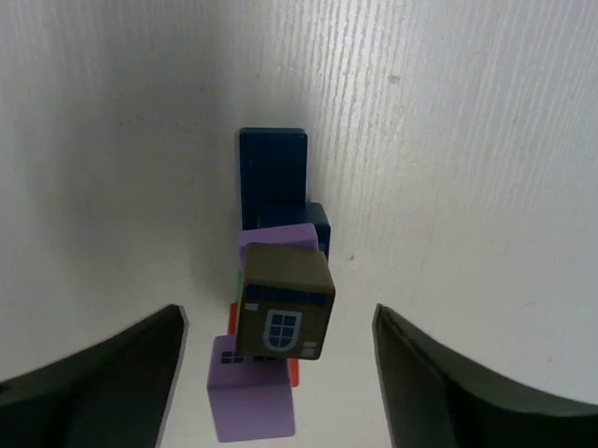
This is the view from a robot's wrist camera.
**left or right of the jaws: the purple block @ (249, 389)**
Left, as far as I can tell.

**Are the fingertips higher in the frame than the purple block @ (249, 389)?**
Yes.

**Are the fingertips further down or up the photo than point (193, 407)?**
The fingertips are further up in the photo.

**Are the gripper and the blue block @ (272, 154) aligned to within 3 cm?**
yes

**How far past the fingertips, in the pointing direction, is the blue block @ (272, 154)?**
7.5 cm from the fingertips.

